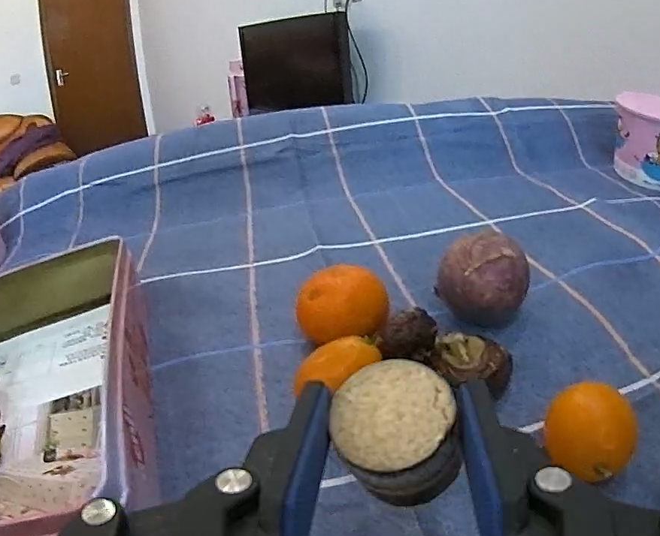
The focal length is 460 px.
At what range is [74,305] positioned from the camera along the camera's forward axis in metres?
0.277

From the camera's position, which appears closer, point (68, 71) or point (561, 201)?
point (561, 201)

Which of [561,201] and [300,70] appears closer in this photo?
[561,201]

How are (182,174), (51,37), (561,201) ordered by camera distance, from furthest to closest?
1. (51,37)
2. (182,174)
3. (561,201)

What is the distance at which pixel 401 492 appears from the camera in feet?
0.351

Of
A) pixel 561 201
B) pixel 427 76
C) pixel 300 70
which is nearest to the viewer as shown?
pixel 561 201

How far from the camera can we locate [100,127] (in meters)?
3.723

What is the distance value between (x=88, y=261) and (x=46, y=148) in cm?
330.3

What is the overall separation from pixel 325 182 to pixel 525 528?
37.6 cm

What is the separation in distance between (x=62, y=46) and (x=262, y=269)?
4.203m

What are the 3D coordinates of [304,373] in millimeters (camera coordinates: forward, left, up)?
(176, 10, -41)

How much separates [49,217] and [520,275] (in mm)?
448

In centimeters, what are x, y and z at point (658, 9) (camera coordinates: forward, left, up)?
(74.9, -74.4, 62.8)

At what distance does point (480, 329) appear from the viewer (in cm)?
22.5

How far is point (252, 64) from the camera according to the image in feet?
6.517

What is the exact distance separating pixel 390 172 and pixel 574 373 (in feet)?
0.932

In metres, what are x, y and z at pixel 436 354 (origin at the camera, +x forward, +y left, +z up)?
(0.189, -0.045, -0.037)

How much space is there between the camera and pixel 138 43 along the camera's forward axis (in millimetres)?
3669

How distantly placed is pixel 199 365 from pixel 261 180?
23.4 centimetres

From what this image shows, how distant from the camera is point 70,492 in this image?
158 millimetres

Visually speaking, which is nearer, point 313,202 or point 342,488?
point 342,488

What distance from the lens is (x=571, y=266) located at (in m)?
0.261

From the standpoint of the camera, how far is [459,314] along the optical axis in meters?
0.221
